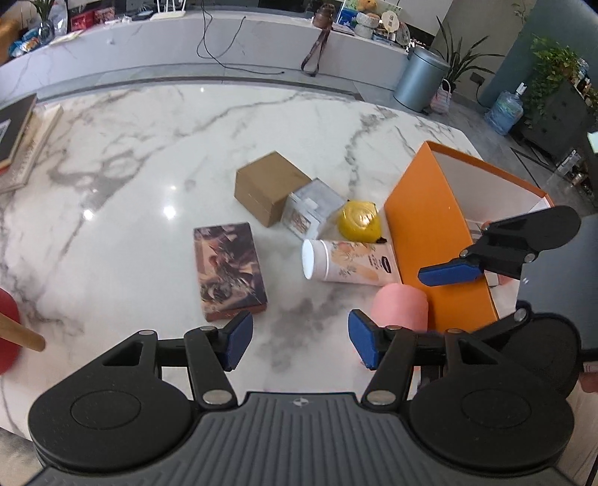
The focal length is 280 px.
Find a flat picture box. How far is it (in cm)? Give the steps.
Location: (227, 268)
Edges: (197, 276), (259, 265)
Size in pixels = √((259 - 197)² + (276 - 265)²) = 63 px
Actual size ≈ 5.7 cm
Depth = focal length · actual size / size in pixels = 280 · 5.7 / 63 = 25.3 cm
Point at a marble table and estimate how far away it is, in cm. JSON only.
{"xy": [123, 156], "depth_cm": 31.4}
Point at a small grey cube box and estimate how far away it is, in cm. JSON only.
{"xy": [311, 209], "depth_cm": 27.2}
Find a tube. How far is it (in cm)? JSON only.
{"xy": [344, 263], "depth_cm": 27.2}
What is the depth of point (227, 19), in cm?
109.1
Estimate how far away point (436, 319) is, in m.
0.23
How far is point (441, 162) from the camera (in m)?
0.30
